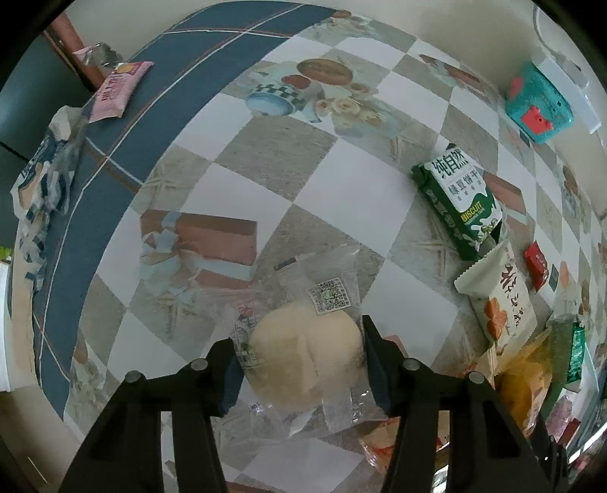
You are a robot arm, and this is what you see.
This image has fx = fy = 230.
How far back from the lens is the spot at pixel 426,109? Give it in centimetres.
15.3 centimetres
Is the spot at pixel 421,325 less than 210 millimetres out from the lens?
yes
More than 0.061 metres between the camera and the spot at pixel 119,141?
yes
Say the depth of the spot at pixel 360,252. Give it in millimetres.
135 millimetres
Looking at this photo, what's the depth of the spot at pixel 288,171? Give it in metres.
0.143 metres
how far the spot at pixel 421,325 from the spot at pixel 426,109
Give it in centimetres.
18.1 centimetres
